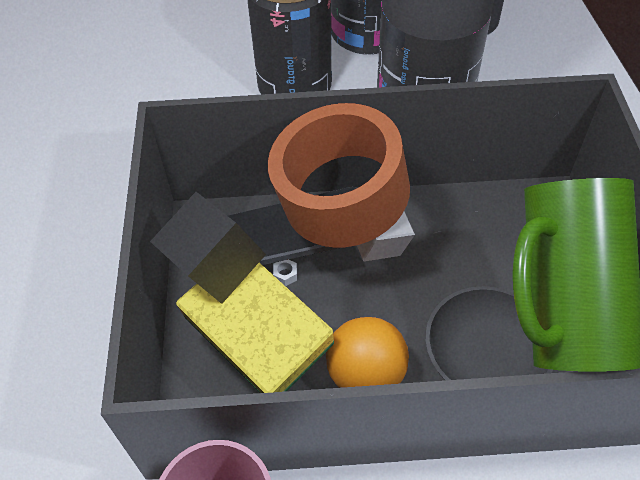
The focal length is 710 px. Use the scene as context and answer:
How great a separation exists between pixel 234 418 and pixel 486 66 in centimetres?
49.6

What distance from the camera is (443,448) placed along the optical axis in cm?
49.7

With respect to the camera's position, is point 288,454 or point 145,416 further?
point 288,454

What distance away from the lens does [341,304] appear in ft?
1.928

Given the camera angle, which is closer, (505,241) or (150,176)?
(150,176)

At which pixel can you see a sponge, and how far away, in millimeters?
[260,330], 493 millimeters

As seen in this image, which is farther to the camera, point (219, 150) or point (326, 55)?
point (326, 55)

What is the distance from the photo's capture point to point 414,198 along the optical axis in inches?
25.65

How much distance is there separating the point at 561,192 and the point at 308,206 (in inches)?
6.50

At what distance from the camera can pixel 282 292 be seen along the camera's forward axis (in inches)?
19.88

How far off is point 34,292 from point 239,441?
0.253 meters

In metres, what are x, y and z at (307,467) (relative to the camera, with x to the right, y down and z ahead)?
(-0.009, 0.163, 0.511)

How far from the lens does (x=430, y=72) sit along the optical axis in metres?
0.573

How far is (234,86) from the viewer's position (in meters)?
0.749

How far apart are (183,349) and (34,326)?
0.128 meters

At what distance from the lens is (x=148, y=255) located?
1.758 ft

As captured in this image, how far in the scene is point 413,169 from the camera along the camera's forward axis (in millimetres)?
642

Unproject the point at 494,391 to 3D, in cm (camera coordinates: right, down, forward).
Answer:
(10.3, 9.0, 42.2)
